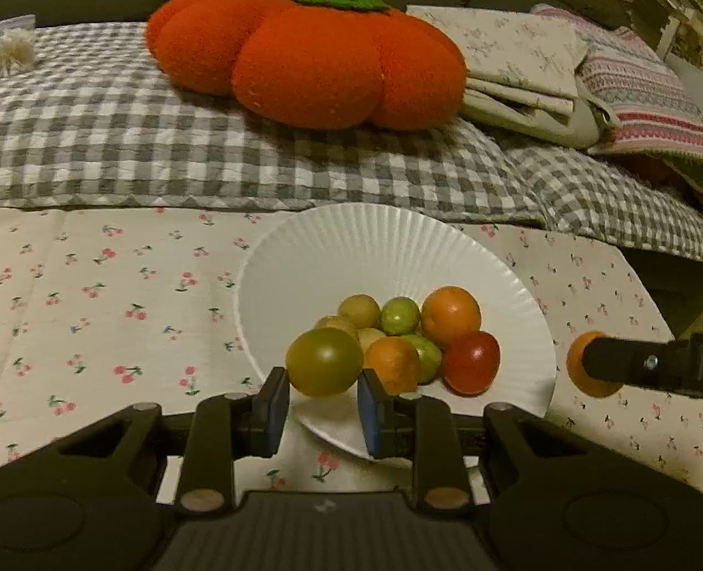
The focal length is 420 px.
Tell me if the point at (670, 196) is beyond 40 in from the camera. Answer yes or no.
no
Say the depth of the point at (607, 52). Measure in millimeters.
roughly 548 mm
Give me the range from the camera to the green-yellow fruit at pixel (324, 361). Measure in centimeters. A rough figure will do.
roughly 15 cm
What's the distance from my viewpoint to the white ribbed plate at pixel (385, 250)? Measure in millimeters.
roughly 325 mm
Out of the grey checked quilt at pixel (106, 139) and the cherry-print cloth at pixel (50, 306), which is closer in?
the cherry-print cloth
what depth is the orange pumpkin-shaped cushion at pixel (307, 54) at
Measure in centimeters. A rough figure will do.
roughly 31 cm
